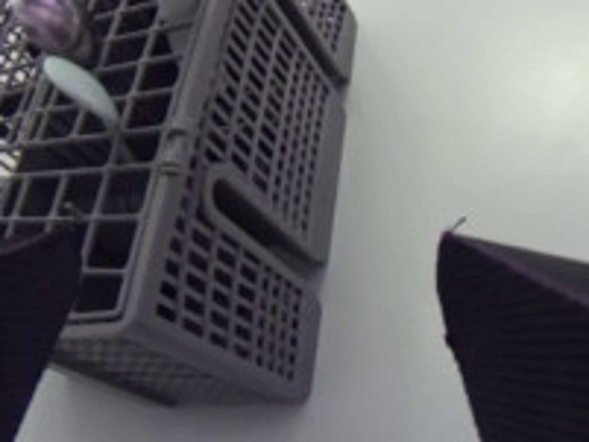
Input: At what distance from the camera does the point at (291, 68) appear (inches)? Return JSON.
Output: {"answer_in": 10.7}
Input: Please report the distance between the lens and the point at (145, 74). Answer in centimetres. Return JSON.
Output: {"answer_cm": 21.6}
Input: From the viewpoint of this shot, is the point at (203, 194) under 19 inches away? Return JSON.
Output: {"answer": true}
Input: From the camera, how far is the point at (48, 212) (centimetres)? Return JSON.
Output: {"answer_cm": 21.0}
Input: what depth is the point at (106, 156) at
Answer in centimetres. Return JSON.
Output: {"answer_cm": 21.3}
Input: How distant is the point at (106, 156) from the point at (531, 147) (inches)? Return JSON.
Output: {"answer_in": 6.9}
